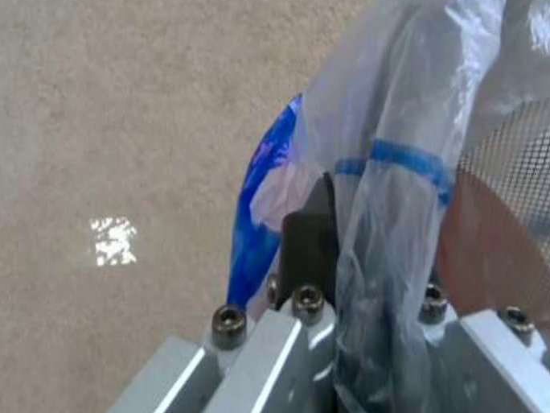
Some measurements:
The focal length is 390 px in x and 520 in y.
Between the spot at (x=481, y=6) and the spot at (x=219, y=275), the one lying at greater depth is the spot at (x=219, y=275).
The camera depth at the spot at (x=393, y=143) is 93 millimeters.
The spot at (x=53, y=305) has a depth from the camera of 436 millimeters.
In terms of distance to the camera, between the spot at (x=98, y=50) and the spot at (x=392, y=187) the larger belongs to the spot at (x=98, y=50).
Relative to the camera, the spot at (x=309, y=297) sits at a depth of 98 millimeters.
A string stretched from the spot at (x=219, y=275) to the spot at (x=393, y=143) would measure 401 millimeters.
